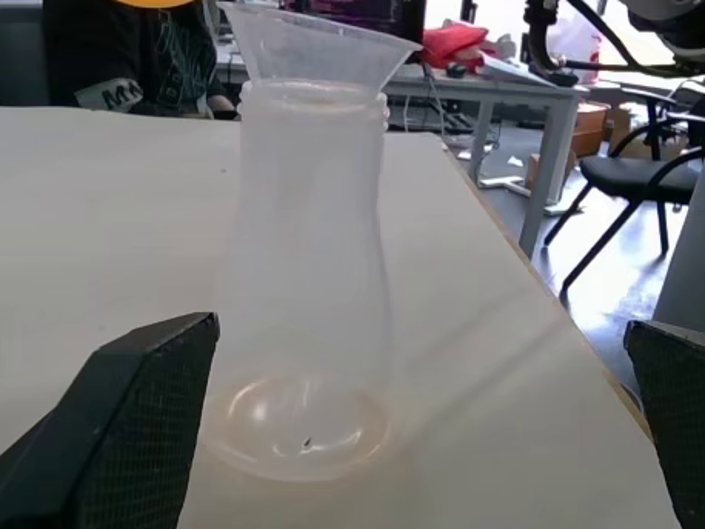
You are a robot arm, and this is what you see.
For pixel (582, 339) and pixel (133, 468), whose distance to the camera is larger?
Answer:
pixel (582, 339)
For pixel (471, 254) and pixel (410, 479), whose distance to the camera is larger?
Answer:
pixel (471, 254)
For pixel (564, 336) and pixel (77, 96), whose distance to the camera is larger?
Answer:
pixel (77, 96)
